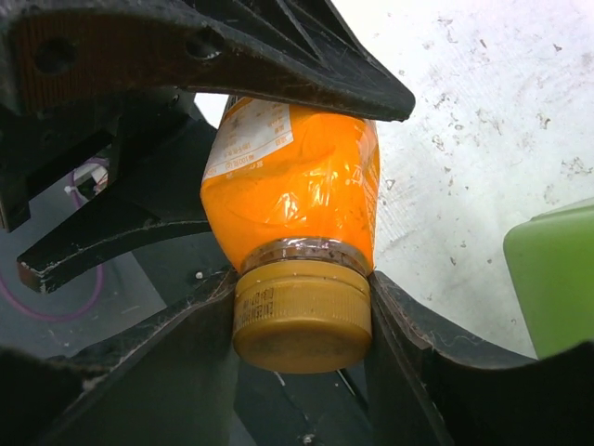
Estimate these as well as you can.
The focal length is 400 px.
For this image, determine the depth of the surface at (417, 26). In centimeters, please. About 50.5 centimeters.
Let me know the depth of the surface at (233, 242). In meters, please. About 0.124 meters.
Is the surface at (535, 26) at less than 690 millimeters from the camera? Yes.
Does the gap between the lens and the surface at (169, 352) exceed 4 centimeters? Yes.
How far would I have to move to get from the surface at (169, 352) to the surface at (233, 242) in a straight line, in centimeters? About 5.7 centimeters.
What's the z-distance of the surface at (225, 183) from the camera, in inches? About 5.0 inches.
